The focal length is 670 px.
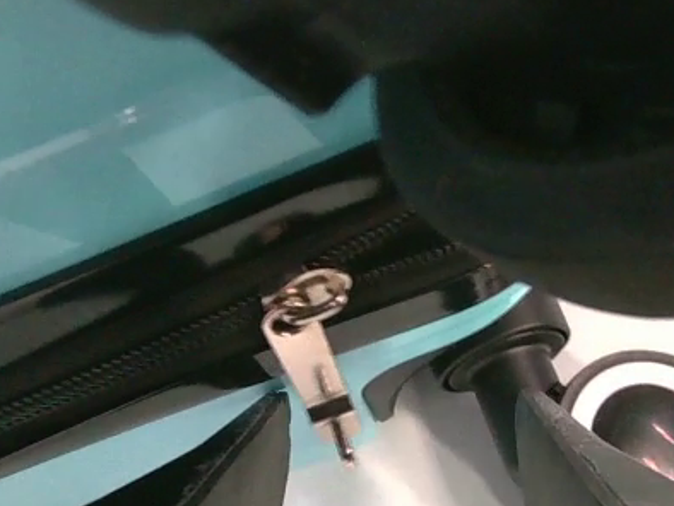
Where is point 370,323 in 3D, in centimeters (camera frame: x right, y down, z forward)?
(0.7, 1.5, 13.8)

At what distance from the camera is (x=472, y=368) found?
0.20 meters

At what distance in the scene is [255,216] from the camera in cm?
11.9

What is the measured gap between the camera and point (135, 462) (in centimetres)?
15.5

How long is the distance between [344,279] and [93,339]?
4.7 cm

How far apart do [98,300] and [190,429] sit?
0.148 feet

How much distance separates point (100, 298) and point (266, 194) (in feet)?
0.12

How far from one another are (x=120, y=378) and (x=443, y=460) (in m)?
0.11

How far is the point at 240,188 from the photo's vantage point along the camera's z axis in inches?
4.62

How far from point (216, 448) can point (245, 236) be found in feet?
0.12

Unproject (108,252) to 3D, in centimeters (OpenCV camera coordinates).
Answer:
(-3.9, 0.0, 12.0)

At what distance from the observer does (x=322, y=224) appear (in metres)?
0.12

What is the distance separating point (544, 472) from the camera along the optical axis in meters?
0.11

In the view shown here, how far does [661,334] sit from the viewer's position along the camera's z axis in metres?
0.21

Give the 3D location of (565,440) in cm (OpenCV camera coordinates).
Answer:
(3.9, 3.2, 10.9)

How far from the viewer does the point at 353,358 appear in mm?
147

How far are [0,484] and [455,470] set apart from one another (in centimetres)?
12.5

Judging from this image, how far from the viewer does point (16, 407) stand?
0.433ft
